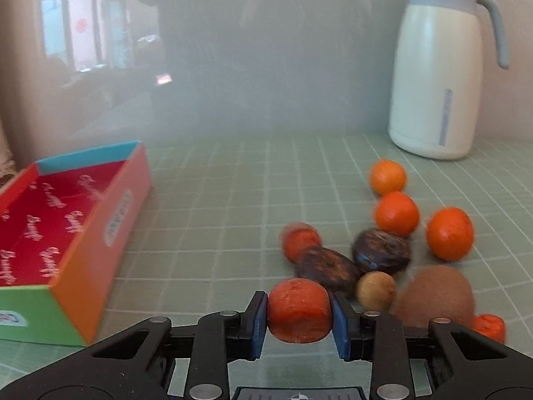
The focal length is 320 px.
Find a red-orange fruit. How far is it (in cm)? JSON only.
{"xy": [299, 309], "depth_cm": 12.1}
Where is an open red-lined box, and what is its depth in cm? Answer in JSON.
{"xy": [44, 227], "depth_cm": 28.4}
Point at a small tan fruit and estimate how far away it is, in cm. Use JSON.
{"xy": [375, 291], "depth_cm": 19.4}
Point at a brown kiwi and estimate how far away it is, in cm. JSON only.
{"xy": [434, 295], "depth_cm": 16.3}
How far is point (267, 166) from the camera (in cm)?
39.3
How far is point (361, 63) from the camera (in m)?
0.454
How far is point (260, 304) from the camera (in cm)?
11.9
